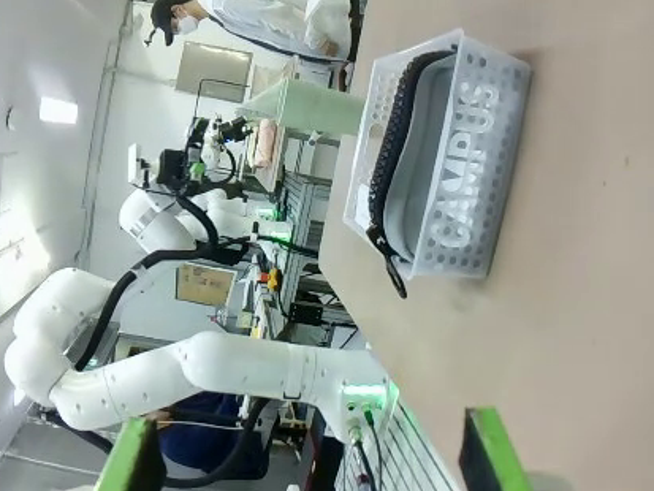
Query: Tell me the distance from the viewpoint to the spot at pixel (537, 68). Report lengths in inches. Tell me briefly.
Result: In this image, the depth of the spot at pixel (537, 68) is roughly 18.0 in.
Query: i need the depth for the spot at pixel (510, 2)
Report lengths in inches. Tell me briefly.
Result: The distance between the lens and the spot at pixel (510, 2) is 20.3 in.
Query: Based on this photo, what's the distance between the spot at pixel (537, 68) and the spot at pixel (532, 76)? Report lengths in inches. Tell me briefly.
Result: From the spot at pixel (537, 68) to the spot at pixel (532, 76) it is 0.4 in.
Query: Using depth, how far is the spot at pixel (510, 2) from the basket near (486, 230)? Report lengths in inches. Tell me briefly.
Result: As the crow flies, the spot at pixel (510, 2) to the basket near (486, 230) is 9.1 in.
